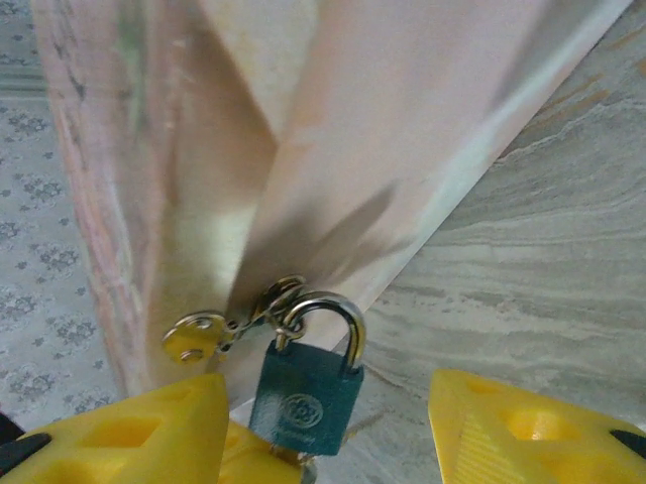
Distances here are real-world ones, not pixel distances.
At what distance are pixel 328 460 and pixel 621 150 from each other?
0.20 meters

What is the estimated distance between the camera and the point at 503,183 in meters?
0.10

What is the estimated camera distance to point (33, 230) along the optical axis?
599mm

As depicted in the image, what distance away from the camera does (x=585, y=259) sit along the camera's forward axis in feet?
0.29

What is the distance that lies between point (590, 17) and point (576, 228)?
0.141ft

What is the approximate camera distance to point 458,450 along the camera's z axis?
7.5cm

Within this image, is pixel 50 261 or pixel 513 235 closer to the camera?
pixel 513 235

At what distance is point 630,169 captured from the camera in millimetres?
79

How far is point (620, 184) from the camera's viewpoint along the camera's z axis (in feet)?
0.27

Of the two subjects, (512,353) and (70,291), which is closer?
(512,353)

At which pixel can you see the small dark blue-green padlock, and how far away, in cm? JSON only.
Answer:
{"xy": [306, 395], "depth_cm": 9.6}

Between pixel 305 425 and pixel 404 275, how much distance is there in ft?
0.20

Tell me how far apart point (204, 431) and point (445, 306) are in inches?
3.17

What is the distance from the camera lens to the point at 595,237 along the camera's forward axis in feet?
0.29

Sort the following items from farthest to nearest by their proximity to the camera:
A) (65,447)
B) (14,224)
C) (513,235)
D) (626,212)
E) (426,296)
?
(14,224) → (426,296) → (513,235) → (626,212) → (65,447)

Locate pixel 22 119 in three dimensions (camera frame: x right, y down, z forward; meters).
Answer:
(-0.490, -0.200, 0.634)

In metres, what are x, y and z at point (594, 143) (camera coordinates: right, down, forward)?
(0.058, -0.021, 0.084)

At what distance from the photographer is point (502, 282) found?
0.11 meters
